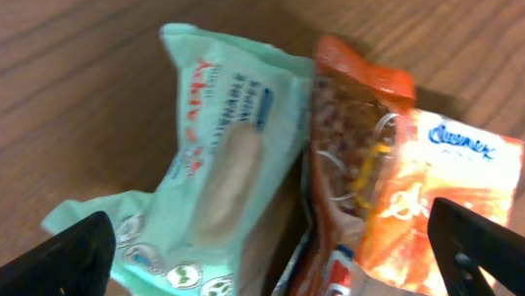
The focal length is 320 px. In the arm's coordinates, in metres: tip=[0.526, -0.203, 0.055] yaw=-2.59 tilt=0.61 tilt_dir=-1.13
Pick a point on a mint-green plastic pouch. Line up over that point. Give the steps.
Mint-green plastic pouch: pixel (236, 158)
Where the gripper would land: (257, 224)
Offset right in the image ≈ -0.008 m
Offset up in the image ≈ 0.023 m
Image right, in the arm's axes = (cos(yaw), sin(yaw)) = (cos(-2.59), sin(-2.59)) = (-0.852, -0.524)
Image up, in the arm's axes = (-sin(yaw), cos(yaw)) = (0.524, -0.852)
Move = offset right · image right + offset up · image up = -0.008 · (-0.852, -0.524) + 0.023 · (0.524, -0.852) = (0.019, -0.015) m
New position = tip + move = (0.526, -0.203) + (0.019, -0.015) = (0.545, -0.218) m
Distance to move = √(0.019² + (-0.015)²) = 0.024 m
Already lined up (within 0.02 m)? 0.024 ≥ 0.02, so no
